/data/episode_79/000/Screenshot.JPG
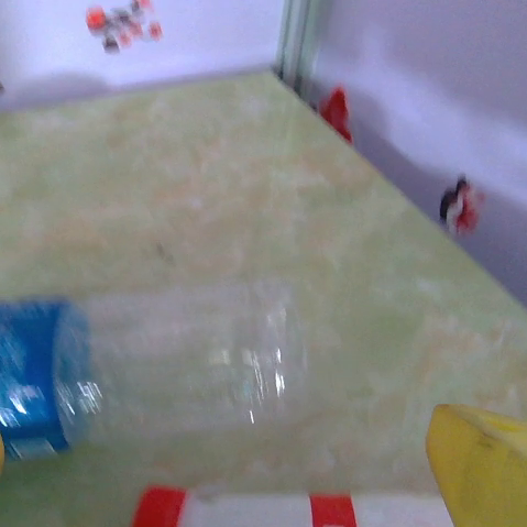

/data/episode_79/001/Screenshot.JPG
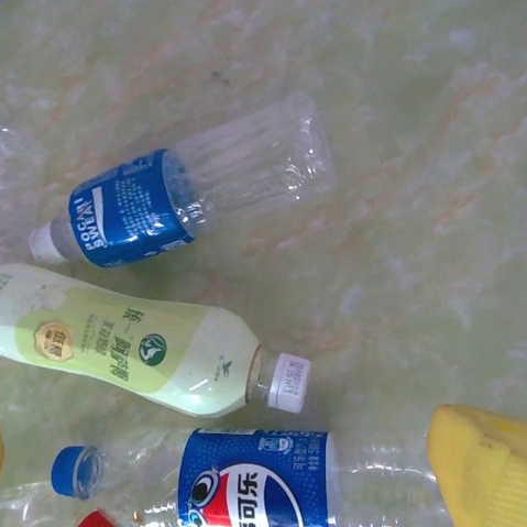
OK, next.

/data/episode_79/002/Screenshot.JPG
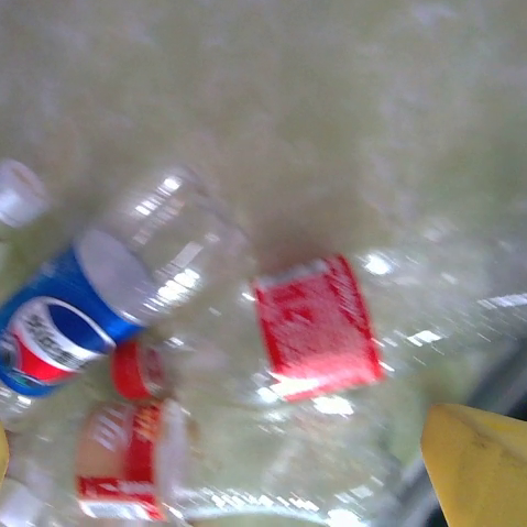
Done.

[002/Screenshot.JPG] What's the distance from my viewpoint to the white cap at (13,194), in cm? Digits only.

20.5

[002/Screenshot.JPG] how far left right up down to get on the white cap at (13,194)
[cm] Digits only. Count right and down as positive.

[-9.4, -1.6]

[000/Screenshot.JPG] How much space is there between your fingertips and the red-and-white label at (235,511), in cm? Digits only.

10.0

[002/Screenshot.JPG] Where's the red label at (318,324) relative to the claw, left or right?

right

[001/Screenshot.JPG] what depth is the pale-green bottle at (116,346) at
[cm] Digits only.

24.4

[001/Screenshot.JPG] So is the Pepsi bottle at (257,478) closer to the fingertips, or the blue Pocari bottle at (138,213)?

Pepsi bottle

